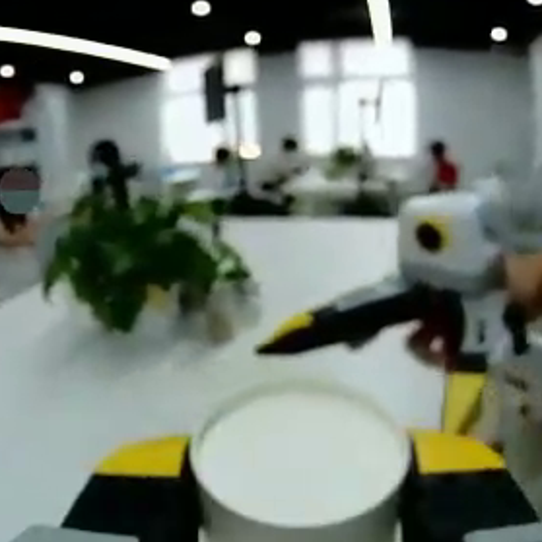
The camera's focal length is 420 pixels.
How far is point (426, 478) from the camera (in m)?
0.08
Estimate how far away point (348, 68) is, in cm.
521.1
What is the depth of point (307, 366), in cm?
70.6
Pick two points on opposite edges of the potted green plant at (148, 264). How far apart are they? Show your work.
Physical size ≈ 21.3 cm
Edge pixels: (145, 308), (153, 197)
Apparent size = √((153 − 145)² + (308 − 197)²) = 111 px
